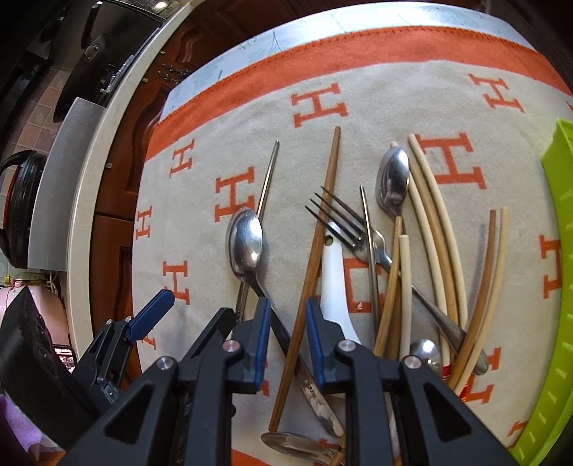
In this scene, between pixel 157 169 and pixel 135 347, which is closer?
pixel 157 169

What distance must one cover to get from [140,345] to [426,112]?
429 mm

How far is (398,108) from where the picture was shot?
12.7cm

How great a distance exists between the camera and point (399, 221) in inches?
4.54

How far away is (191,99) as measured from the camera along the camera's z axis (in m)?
0.25

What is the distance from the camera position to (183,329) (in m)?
0.20

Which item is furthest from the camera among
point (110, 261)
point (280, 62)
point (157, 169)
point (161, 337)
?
point (110, 261)

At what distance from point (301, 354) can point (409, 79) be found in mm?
236

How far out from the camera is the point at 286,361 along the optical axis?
135 mm

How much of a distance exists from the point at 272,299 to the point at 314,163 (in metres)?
0.10

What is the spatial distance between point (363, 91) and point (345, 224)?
11.7 centimetres

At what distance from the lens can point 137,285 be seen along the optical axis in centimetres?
25.7

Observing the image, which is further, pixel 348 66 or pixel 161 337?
pixel 161 337

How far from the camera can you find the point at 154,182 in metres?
0.26

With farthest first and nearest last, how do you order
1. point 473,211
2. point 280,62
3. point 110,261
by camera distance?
point 110,261, point 280,62, point 473,211

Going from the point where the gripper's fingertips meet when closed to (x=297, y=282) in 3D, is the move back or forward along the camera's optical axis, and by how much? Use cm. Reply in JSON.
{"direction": "forward", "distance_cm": 2.2}

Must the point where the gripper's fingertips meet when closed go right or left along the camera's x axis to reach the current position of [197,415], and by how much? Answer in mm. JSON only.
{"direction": "left", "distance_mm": 26}

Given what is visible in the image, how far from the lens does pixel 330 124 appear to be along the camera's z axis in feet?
0.49

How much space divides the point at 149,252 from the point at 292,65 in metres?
0.28

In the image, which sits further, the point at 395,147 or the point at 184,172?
the point at 184,172

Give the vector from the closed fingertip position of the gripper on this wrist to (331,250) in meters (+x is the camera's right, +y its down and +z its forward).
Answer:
(0.027, -0.034, 0.008)

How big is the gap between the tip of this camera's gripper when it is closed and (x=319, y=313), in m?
0.03

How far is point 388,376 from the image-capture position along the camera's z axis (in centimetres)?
6.2

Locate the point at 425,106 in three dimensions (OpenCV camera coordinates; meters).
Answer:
(0.105, -0.107, 0.117)

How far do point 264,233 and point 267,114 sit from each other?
115mm

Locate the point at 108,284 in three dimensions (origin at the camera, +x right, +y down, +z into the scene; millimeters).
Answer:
(-325, 68, 297)

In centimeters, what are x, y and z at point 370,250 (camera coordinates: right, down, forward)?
(5.1, 0.2, 12.8)
